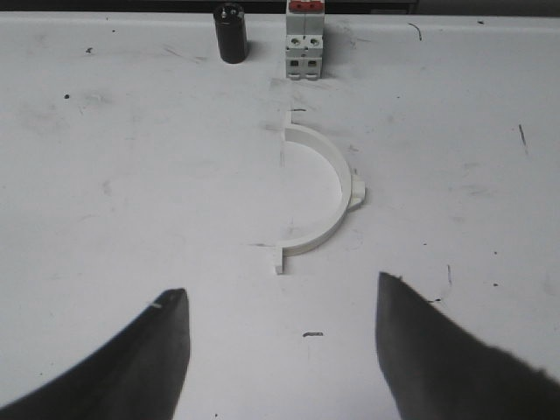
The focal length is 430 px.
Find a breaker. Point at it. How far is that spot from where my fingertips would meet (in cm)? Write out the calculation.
Where the fingertips would meet: pixel (288, 318), depth ≈ 11.7 cm
Breaker: pixel (298, 66), depth ≈ 42.7 cm
Ahead = object depth − fingertip depth = 42.7 − 11.7 = 31.0 cm
Right of the fingertips ≈ 1.8 cm
Down from the fingertips ≈ -16.4 cm
Straight-line distance = √(ahead² + right² + down²) = √(31.0² + 1.8² + (-16.4)²) = 35.1 cm
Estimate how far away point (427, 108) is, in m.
0.423
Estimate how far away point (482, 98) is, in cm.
42.7
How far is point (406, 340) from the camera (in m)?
0.095
